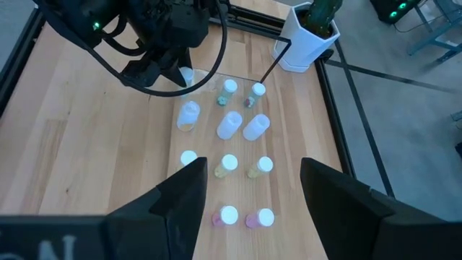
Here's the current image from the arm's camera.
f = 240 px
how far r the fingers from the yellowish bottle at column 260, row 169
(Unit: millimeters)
~299 mm
